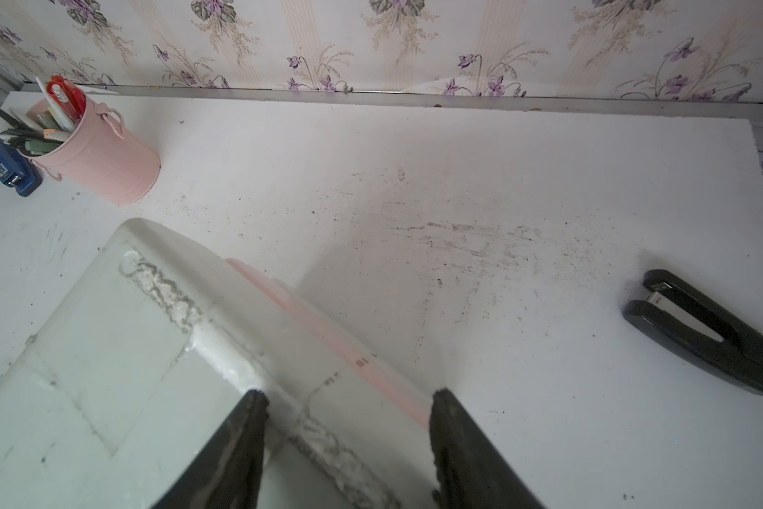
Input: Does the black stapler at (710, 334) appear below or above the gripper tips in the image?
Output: above
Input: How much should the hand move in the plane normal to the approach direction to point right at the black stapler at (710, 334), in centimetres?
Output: 30.7 cm to the right and 10.1 cm down
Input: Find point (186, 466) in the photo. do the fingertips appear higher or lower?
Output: higher
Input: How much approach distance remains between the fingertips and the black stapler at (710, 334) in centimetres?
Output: 13.6 cm
